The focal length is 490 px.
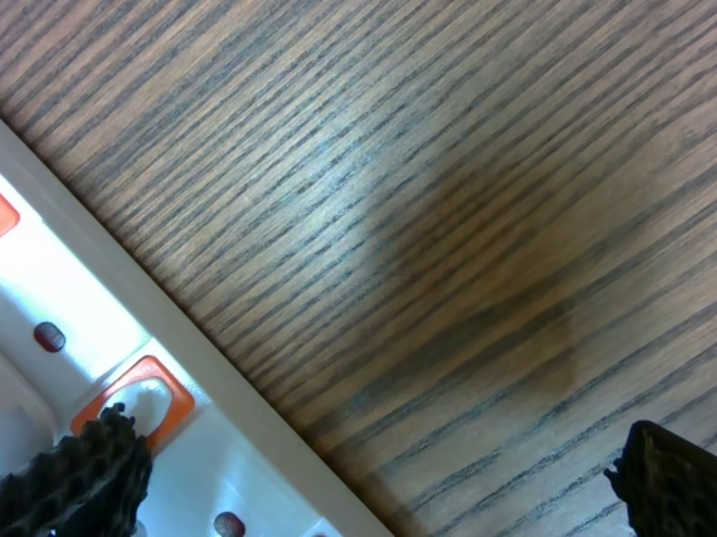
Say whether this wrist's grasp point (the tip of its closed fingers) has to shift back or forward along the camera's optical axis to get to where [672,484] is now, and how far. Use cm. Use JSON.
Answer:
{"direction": "back", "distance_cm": 1.8}

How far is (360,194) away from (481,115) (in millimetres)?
33

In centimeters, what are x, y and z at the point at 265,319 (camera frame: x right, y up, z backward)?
(-2.3, -1.3, -12.2)

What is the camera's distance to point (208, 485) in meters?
0.107

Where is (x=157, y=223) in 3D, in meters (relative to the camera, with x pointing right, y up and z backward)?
(-0.049, 0.011, -0.123)

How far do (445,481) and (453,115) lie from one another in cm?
8.9

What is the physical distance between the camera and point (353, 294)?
0.117 meters

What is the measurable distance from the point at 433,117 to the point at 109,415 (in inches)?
3.67

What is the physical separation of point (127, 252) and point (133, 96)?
0.038 metres

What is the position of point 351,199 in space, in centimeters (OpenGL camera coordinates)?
(-0.1, 1.6, -11.4)

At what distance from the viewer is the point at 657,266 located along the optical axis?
10.5 centimetres

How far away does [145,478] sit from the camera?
0.319ft

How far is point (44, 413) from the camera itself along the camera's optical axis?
9.9 centimetres

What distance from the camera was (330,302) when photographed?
0.389 ft

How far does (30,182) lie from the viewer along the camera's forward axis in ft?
0.375

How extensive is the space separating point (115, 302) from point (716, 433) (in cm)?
14.1

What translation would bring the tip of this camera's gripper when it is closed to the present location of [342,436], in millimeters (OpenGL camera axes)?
(-10, -8, -28)

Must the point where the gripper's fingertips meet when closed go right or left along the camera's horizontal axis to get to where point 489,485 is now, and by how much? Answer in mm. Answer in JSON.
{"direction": "right", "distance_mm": 26}

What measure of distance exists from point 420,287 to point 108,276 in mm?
71

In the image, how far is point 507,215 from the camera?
109 millimetres

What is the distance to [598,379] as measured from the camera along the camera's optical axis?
0.363ft

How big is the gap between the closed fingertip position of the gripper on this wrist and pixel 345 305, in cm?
3.6

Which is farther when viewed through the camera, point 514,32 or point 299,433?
point 299,433
